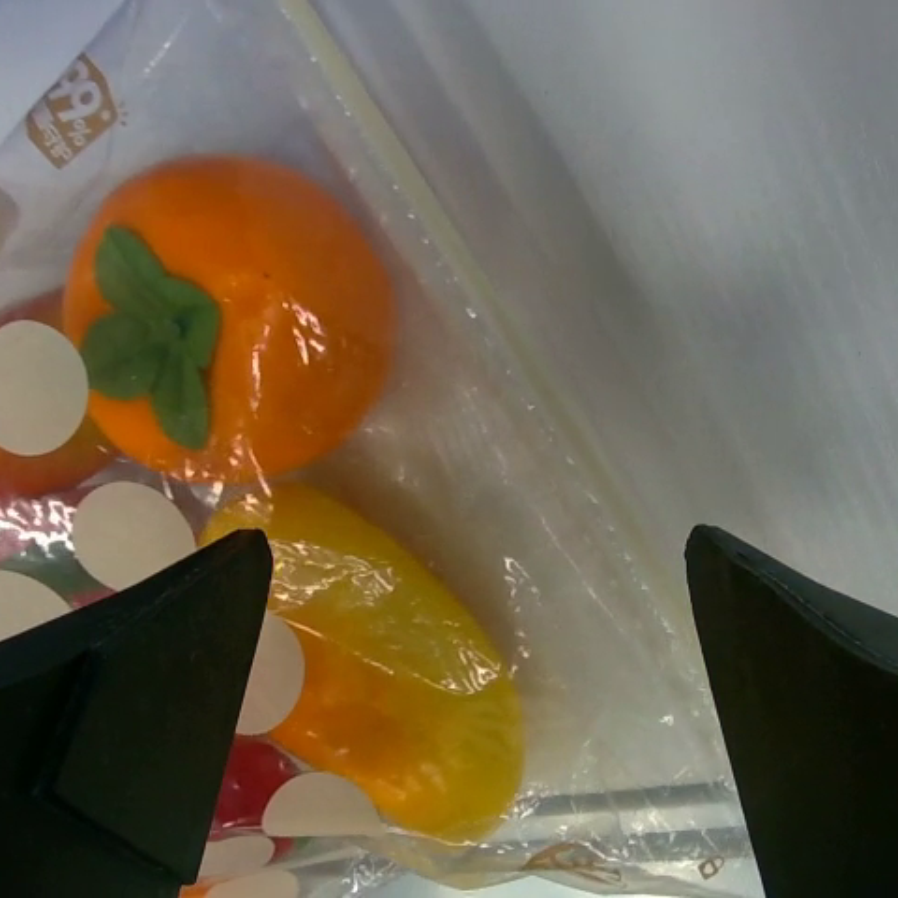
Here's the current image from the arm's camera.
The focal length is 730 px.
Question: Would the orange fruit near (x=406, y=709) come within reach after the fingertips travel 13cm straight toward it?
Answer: Yes

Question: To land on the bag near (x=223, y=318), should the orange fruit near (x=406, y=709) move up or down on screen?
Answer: up

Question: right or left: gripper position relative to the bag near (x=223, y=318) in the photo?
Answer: right

